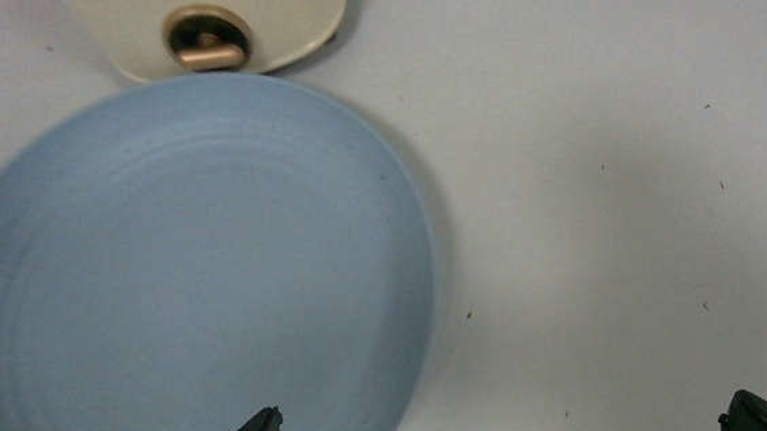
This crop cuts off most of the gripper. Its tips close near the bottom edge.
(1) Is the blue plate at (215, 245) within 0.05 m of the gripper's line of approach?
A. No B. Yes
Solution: A.
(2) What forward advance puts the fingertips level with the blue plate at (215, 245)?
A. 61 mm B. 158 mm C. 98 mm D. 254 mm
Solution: B.
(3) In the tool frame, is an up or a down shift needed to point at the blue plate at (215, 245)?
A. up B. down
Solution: B.
